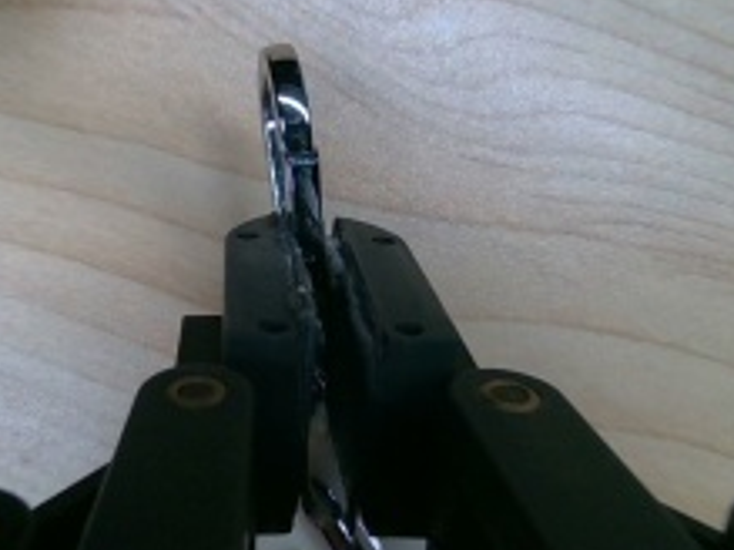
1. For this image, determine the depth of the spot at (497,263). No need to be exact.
0.13 metres
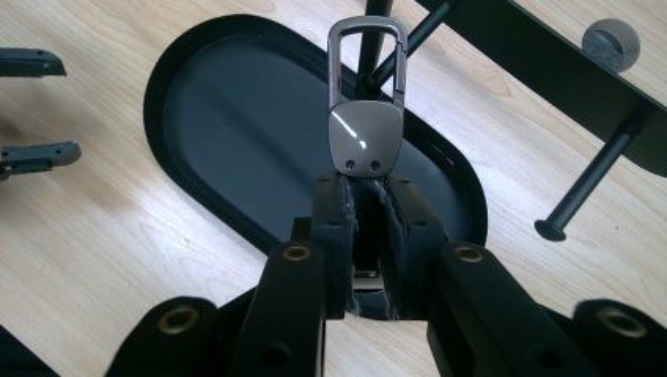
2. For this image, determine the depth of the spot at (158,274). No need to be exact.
0.29 metres
